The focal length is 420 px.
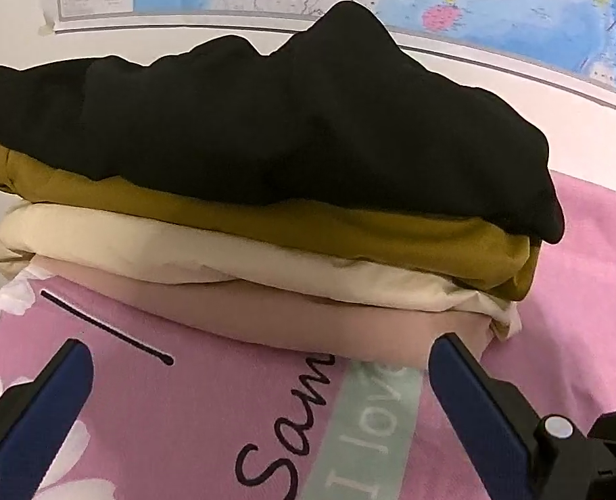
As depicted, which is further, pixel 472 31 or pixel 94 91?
pixel 472 31

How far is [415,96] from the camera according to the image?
225mm

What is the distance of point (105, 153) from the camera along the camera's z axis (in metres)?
0.25

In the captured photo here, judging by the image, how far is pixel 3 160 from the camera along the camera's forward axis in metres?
0.28

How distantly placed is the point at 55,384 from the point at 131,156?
189 mm

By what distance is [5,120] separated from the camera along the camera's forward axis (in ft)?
0.87

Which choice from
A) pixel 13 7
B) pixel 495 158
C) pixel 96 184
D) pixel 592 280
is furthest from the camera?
pixel 13 7

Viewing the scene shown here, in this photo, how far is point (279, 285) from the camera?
0.784 ft

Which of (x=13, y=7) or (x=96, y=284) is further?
(x=13, y=7)

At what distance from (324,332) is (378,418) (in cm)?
6.1

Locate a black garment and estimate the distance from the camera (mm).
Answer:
(270, 117), 217 mm

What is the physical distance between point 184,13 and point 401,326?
1.400 ft

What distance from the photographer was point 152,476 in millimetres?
183

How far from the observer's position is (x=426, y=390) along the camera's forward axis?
0.798 ft

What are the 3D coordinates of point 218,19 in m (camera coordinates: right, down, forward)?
(-0.100, -0.269, 0.422)

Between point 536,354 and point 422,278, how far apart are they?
0.12 meters

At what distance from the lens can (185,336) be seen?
0.26 metres

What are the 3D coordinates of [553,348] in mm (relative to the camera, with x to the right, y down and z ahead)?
(186, 77, 267)
